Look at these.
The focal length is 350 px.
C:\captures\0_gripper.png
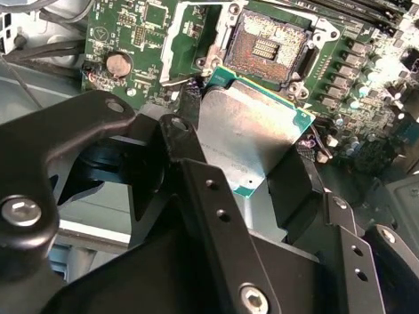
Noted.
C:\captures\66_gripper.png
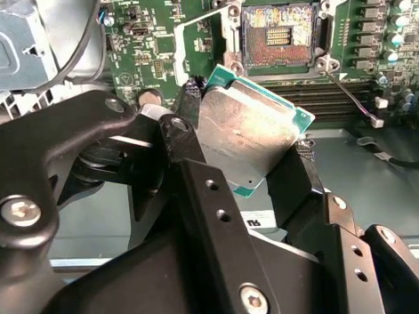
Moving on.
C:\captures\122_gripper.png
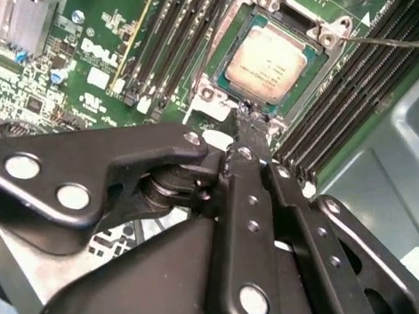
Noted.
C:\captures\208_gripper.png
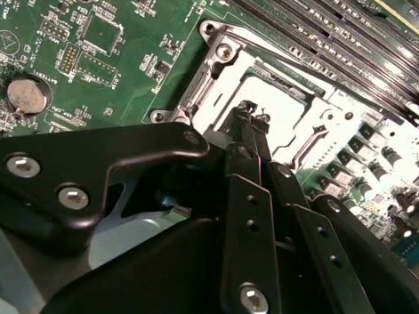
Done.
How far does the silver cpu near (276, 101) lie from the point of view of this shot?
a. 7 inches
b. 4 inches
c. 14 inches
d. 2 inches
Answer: a. 7 inches
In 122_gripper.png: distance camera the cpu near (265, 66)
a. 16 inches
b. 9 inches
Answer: b. 9 inches
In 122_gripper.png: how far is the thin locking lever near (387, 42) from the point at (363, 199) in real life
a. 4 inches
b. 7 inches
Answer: a. 4 inches
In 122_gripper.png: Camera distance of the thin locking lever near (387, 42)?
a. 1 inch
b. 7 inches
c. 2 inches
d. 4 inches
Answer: b. 7 inches
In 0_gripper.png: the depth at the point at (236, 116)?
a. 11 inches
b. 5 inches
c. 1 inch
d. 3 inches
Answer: b. 5 inches
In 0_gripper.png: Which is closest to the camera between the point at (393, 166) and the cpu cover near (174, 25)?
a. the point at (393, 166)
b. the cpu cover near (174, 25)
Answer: b. the cpu cover near (174, 25)
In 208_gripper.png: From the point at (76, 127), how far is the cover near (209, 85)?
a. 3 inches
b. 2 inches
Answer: a. 3 inches
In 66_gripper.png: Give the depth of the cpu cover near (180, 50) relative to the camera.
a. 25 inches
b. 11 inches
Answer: b. 11 inches
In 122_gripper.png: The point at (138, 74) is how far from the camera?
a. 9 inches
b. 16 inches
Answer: a. 9 inches
